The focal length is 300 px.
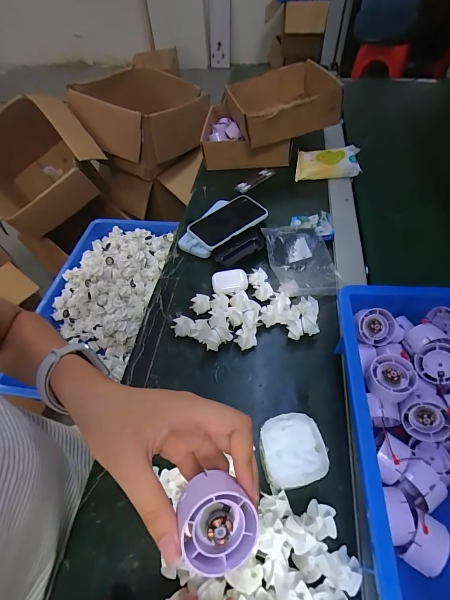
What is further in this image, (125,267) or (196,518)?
(125,267)

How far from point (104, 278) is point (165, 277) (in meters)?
0.316

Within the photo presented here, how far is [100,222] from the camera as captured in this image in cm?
94.9

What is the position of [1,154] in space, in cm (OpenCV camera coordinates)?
(-96.8, -63.2, 131.5)

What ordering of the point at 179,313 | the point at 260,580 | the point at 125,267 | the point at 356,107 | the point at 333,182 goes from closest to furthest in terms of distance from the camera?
the point at 260,580
the point at 179,313
the point at 333,182
the point at 125,267
the point at 356,107

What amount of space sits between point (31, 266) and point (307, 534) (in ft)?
4.773

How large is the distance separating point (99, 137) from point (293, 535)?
4.727ft

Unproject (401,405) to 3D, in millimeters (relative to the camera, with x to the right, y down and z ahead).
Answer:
(195, 117, 335)

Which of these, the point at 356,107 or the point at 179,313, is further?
the point at 356,107

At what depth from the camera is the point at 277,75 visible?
2.475 ft

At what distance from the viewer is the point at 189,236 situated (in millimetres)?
573

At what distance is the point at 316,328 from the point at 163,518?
1.062 ft

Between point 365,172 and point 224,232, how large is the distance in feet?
2.667

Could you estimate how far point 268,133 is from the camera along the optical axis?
0.641 m

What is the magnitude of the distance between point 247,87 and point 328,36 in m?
0.486

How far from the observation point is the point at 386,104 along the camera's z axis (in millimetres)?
1117

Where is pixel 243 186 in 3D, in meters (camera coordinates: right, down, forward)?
(0.042, -0.255, 0.680)

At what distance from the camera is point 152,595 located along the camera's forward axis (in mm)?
294

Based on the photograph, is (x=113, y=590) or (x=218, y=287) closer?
(x=113, y=590)

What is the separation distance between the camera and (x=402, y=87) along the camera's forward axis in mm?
1079

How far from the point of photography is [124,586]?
0.991 feet

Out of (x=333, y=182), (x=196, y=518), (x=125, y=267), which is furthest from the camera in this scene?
(x=125, y=267)

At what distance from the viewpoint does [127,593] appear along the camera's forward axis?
29.9cm
